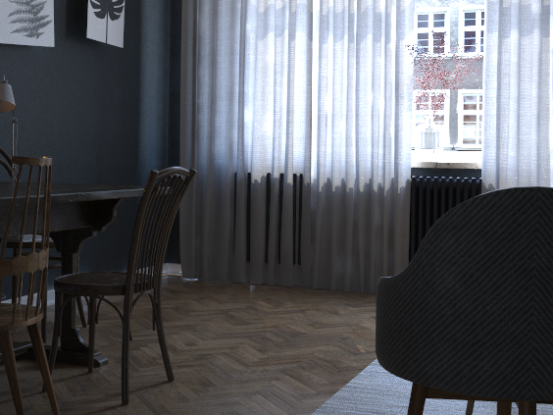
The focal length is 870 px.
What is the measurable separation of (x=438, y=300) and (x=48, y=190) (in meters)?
1.28

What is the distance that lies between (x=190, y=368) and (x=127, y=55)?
273 cm

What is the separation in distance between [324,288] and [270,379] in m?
2.31

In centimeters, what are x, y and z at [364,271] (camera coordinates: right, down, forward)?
(55, 40, 551)

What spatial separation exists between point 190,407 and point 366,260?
2.69 meters

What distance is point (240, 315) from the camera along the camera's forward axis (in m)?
4.71

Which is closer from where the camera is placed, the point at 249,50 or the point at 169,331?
the point at 169,331

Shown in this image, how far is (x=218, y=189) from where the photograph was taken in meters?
5.91

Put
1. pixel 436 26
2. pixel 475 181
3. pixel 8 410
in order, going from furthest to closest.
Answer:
pixel 436 26 → pixel 475 181 → pixel 8 410

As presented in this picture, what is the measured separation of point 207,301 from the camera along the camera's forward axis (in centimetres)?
512

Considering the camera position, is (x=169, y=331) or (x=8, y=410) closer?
(x=8, y=410)

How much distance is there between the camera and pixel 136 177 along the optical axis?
19.1ft

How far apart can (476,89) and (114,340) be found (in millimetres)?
2922

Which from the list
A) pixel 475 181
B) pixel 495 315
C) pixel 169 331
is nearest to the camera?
pixel 495 315

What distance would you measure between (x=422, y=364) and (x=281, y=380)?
4.86ft

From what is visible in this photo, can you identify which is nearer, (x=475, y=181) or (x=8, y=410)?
(x=8, y=410)

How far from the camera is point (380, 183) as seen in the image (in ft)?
17.9

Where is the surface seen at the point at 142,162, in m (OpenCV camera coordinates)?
(-0.91, -0.31, 5.88)

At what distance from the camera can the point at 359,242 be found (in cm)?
549

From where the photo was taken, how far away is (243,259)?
583cm

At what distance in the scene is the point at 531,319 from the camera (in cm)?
184

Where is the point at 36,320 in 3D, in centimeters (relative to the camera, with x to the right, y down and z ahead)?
(-71, 33, 260)

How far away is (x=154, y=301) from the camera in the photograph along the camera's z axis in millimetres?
3255
